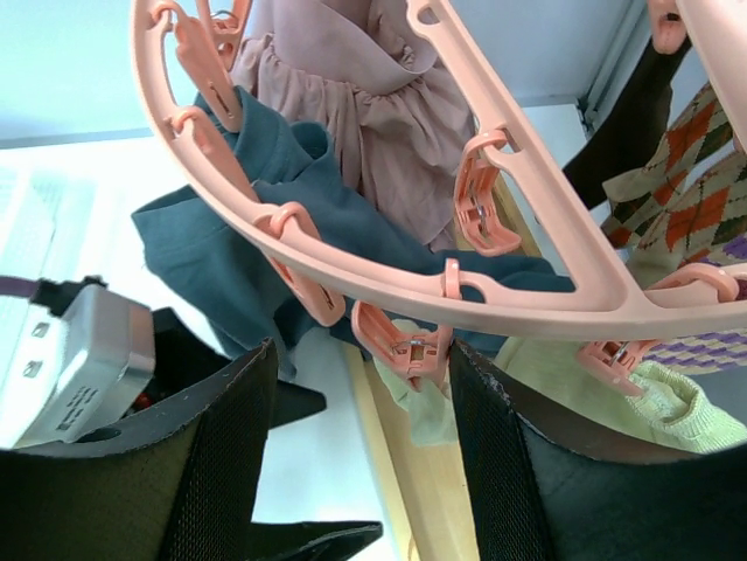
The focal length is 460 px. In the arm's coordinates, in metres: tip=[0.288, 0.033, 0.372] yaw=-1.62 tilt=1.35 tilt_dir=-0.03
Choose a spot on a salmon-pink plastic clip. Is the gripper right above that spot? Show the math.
Salmon-pink plastic clip: at (481, 172)
Where the gripper would land: (387, 458)
Offset right in the picture ≈ 0.042 m
Offset up in the picture ≈ 0.056 m
Picture right, in the arm's axes = (cos(yaw), sin(yaw)) = (cos(-1.62), sin(-1.62)) = (-0.049, -0.999)
Picture up, in the arm's axes = (-sin(yaw), cos(yaw)) = (0.999, -0.049)
Move = offset right × picture right + offset up × picture up = 0.042 × (-0.049, -0.999) + 0.056 × (0.999, -0.049) = (0.054, -0.045) m
Goal = tip + move = (0.288, 0.033) + (0.054, -0.045) = (0.342, -0.012) m
Distance to move = √(0.054² + (-0.045)²) = 0.070 m
Lined up (within 0.02 m)? 0.070 ≥ 0.02, so no
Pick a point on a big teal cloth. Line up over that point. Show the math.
Big teal cloth: at (206, 262)
Where the gripper would land: (387, 458)
Offset right in the picture ≈ -0.091 m
Offset up in the picture ≈ 0.075 m
Picture right, in the arm's axes = (cos(yaw), sin(yaw)) = (cos(-1.62), sin(-1.62)) = (-0.049, -0.999)
Picture up, in the arm's axes = (-sin(yaw), cos(yaw)) = (0.999, -0.049)
Move = offset right × picture right + offset up × picture up = -0.091 × (-0.049, -0.999) + 0.075 × (0.999, -0.049) = (0.079, 0.087) m
Goal = tip + move = (0.288, 0.033) + (0.079, 0.087) = (0.367, 0.120) m
Distance to move = √(0.079² + 0.087²) = 0.118 m
Already lined up (within 0.02 m)? 0.118 ≥ 0.02, so no
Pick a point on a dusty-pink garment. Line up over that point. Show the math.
Dusty-pink garment: at (375, 82)
Where the gripper would land: (387, 458)
Offset right in the picture ≈ 0.001 m
Offset up in the picture ≈ 0.227 m
Picture right, in the arm's axes = (cos(yaw), sin(yaw)) = (cos(-1.62), sin(-1.62)) = (-0.049, -0.999)
Picture up, in the arm's axes = (-sin(yaw), cos(yaw)) = (0.999, -0.049)
Move = offset right × picture right + offset up × picture up = 0.001 × (-0.049, -0.999) + 0.227 × (0.999, -0.049) = (0.227, -0.012) m
Goal = tip + move = (0.288, 0.033) + (0.227, -0.012) = (0.515, 0.021) m
Distance to move = √(0.227² + (-0.012)²) = 0.227 m
Already lined up (within 0.02 m)? 0.227 ≥ 0.02, so no
